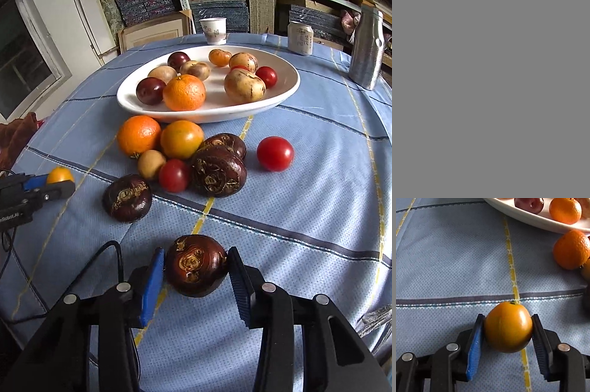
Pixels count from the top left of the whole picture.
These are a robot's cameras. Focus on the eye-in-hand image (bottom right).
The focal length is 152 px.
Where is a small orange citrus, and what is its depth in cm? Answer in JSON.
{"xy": [508, 331], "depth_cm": 9.5}
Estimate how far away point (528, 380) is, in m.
0.11
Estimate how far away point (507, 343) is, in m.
0.10
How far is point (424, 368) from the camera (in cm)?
6.3
